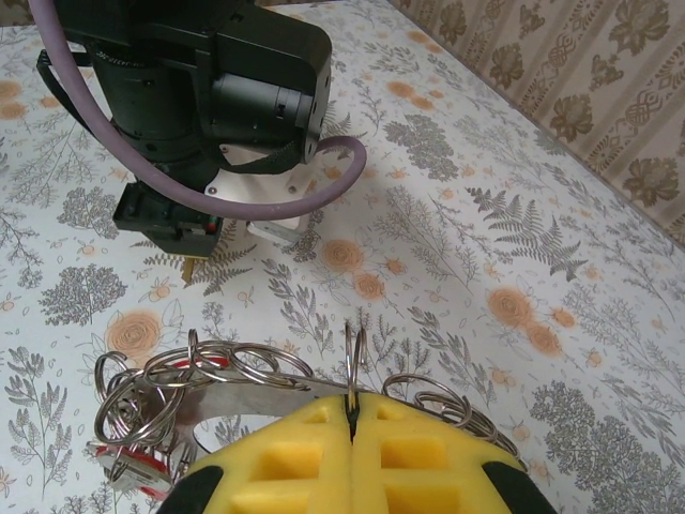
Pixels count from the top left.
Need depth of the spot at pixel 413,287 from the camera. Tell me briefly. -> About 40.5 centimetres.
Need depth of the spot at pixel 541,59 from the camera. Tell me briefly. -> About 62.1 centimetres.
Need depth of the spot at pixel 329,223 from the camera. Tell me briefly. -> About 43.5 centimetres.
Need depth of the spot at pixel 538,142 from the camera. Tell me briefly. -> About 59.2 centimetres.
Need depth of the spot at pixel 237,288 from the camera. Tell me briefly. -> About 37.1 centimetres.
